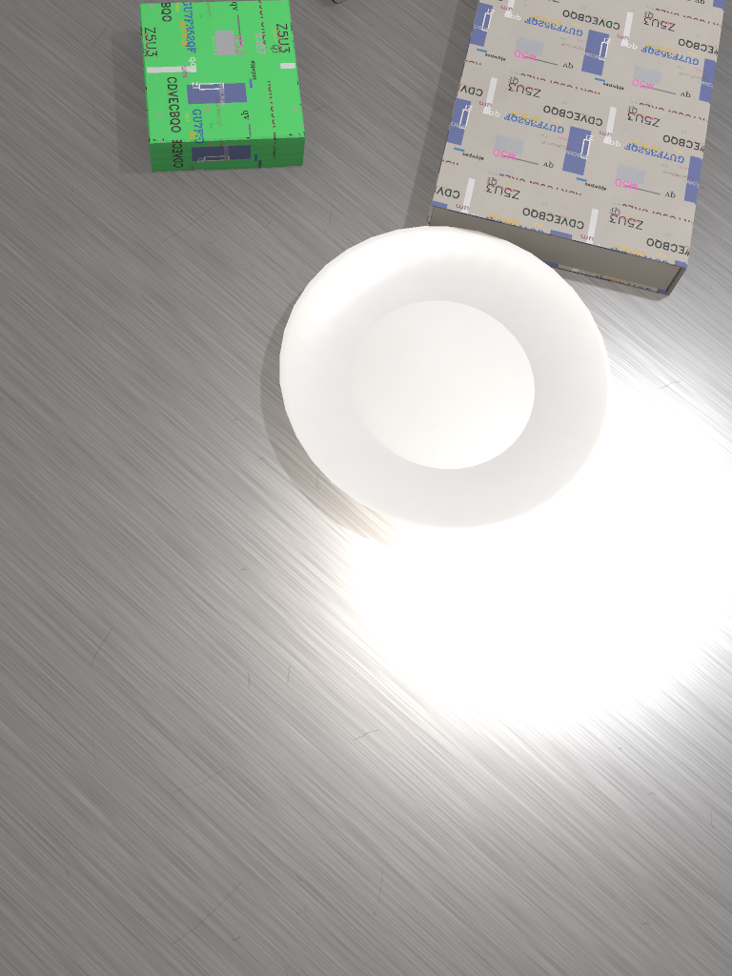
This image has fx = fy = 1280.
Prompt: distance camera the plate located at x=445, y=378
A) 28.3 cm B) 283.6 cm C) 61.0 cm D) 131.6 cm
Response: C) 61.0 cm

Prompt: Quick one: depth of the box located at x=221, y=86?
A) 94.0 cm B) 140.3 cm C) 62.9 cm
Response: C) 62.9 cm

Prompt: Along the viewing direction, how far away is the point at x=308, y=293?
A) 60.5 cm B) 103.2 cm
Response: A) 60.5 cm

Prompt: What is the true 3D distance from the plate located at x=445, y=378 to the point at x=343, y=380?
A) 17.3 cm B) 4.9 cm C) 11.4 cm D) 7.5 cm
Response: B) 4.9 cm

Prompt: Is the gap between the camera and the point at x=378, y=275 smaller than 34 cm?
A) Yes B) No
Response: B) No

Prompt: From where this photo was taken, how far away is the point at x=343, y=380?
A) 60.2 cm B) 94.8 cm
Response: A) 60.2 cm

Prompt: Kindly provide the distance between the box located at x=221, y=86 and the point at x=323, y=402.
A) 8.0 cm B) 17.1 cm C) 78.9 cm D) 36.7 cm
Response: B) 17.1 cm

Prompt: Along the viewing direction, how far away is the point at x=323, y=402?
A) 275.5 cm B) 59.2 cm C) 127.7 cm
Response: B) 59.2 cm

